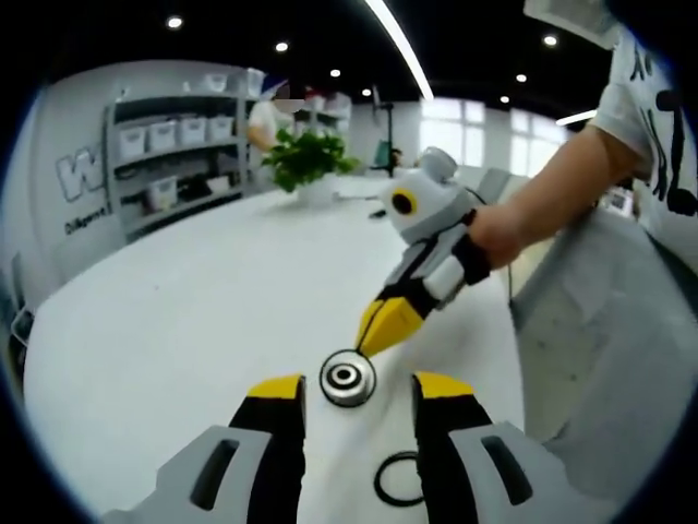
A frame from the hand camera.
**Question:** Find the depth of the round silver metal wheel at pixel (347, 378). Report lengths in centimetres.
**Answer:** about 18.1 cm

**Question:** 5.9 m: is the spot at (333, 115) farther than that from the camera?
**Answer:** no

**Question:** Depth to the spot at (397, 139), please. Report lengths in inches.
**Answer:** about 164.1 in

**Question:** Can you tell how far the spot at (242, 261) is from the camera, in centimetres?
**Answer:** about 43.2 cm

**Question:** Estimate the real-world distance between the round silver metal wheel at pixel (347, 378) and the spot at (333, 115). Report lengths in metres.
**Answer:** about 4.361 m

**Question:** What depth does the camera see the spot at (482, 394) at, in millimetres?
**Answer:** about 170 mm

